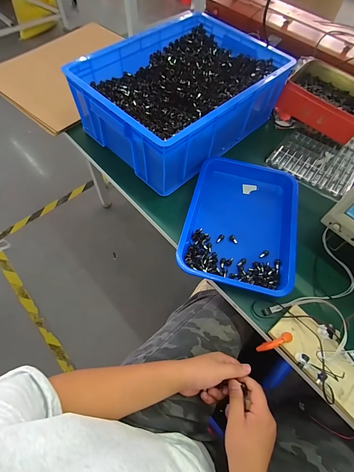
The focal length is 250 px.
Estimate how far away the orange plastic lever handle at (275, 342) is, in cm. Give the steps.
Edge pixels: (256, 351), (291, 334)
Physical span ≈ 7.1 cm
Span in the image = √((291 - 256)² + (351 - 334)²) = 39 px
Depth = focal length · physical span / span in the image = 250 · 7.1 / 39 = 45.5 cm
